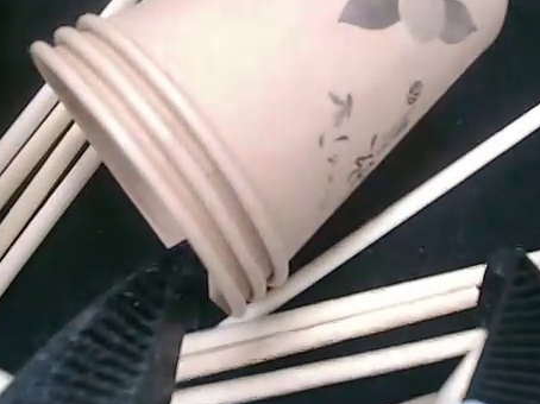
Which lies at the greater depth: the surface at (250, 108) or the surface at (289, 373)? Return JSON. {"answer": "surface at (289, 373)"}
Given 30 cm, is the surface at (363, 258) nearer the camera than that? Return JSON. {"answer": true}
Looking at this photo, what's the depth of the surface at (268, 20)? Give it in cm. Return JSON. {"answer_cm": 11.1}
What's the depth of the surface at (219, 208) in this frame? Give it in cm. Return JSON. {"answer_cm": 10.4}
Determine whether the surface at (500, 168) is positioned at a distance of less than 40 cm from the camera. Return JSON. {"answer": true}
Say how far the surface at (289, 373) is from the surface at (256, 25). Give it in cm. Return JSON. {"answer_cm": 10.0}
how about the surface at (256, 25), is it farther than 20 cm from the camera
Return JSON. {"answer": false}
